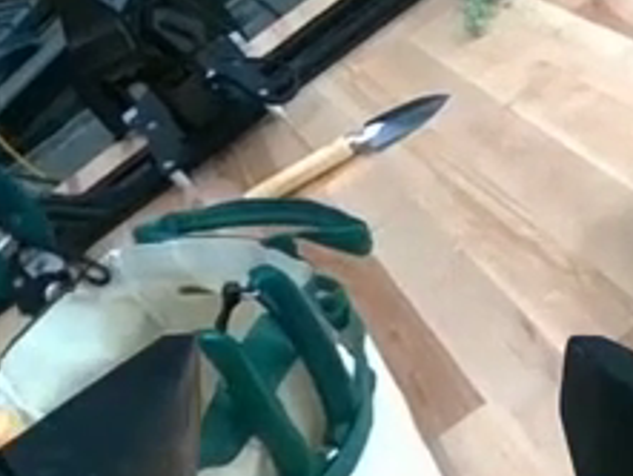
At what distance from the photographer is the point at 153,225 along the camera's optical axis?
47.3cm

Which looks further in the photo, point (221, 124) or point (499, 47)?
point (221, 124)

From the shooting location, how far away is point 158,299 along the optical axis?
0.490 meters

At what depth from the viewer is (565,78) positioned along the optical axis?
62.4 cm

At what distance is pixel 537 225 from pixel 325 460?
239 millimetres

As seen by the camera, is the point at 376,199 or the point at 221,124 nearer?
the point at 376,199

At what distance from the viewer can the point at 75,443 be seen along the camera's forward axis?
0.250 ft

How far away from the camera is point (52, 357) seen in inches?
18.55

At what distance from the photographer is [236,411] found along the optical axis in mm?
332

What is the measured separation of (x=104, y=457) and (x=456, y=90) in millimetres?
642

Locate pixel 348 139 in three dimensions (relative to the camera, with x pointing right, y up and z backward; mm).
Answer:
(24, 76, -712)

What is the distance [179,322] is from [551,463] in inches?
8.04

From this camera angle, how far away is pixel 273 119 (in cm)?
83.0

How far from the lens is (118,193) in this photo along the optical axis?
0.850 metres

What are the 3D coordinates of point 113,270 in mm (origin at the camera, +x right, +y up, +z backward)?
(-107, -17, -486)

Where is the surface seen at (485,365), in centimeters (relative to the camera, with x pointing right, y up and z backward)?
(8.7, -6.5, -48.2)

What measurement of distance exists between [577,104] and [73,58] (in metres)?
0.424

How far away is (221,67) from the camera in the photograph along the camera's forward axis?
2.826 ft

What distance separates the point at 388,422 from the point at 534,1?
444 mm

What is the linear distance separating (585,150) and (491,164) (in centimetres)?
6.6
